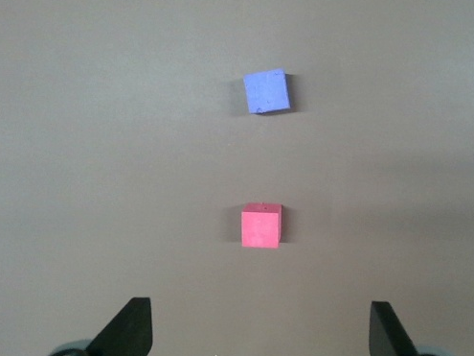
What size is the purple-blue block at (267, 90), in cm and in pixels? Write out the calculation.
Actual size ≈ 6.1 cm
Endpoints: (247, 94), (287, 88)
Size in the image = √((287 − 247)² + (94 − 88)²) = 40 px
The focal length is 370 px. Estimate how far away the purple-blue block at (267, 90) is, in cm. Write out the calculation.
Depth = focal length × actual size / size in the image = 370 × 6.1 / 40 = 56.4 cm
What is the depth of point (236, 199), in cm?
65.5
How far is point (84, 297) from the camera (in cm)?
70.7
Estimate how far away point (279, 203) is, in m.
0.652
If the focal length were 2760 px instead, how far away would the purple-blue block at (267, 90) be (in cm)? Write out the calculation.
Depth = focal length × actual size / size in the image = 2760 × 6.1 / 40 = 420.9 cm
